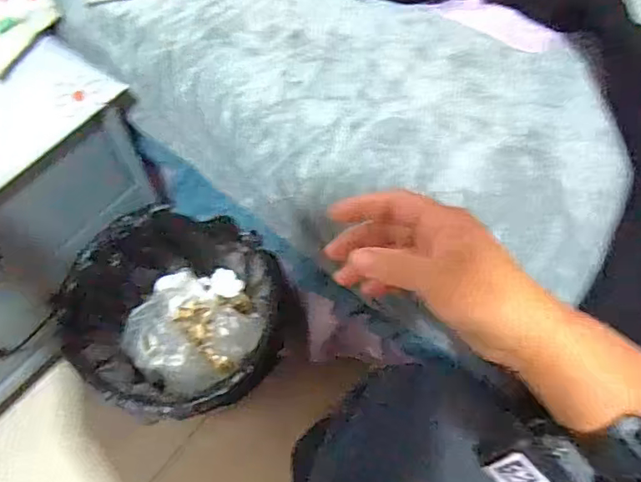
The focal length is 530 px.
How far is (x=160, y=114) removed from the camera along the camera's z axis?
55.6cm

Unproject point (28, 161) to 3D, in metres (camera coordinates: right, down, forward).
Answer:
(-0.290, -0.079, 0.497)

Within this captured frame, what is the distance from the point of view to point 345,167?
464mm

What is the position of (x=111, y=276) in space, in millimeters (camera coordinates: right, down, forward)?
(-293, 49, 714)

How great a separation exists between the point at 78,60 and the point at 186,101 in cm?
13.9

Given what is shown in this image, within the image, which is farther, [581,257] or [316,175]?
[316,175]

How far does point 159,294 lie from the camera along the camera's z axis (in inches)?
30.15

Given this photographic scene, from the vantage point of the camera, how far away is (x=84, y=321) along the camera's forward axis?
0.705 m

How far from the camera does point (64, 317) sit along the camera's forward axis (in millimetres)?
687

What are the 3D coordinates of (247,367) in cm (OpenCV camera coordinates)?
(-8.9, 14.9, 62.8)

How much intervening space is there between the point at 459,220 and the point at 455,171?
170 mm

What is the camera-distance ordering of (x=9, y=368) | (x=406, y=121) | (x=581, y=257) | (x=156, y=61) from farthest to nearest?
(x=9, y=368) > (x=156, y=61) > (x=406, y=121) > (x=581, y=257)

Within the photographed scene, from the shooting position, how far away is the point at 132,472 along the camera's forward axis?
82.9cm

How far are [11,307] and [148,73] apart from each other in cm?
35.3

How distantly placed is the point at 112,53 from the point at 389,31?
0.288m

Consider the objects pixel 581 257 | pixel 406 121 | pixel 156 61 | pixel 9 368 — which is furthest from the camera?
pixel 9 368

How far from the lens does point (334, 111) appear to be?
18.93 inches

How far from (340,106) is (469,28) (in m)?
0.157

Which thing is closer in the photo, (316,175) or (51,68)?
(316,175)

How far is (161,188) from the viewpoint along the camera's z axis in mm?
710

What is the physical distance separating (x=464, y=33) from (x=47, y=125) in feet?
1.388

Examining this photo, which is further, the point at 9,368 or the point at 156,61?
the point at 9,368

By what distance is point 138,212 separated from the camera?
0.710 metres
